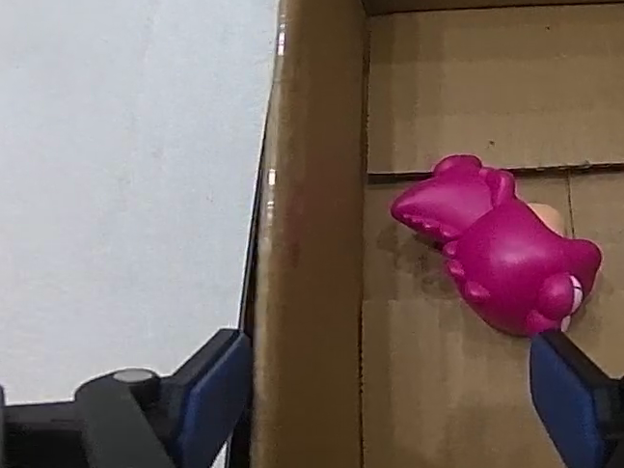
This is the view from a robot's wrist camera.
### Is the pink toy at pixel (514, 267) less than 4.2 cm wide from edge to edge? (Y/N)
Y

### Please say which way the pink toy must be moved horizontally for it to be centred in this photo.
left

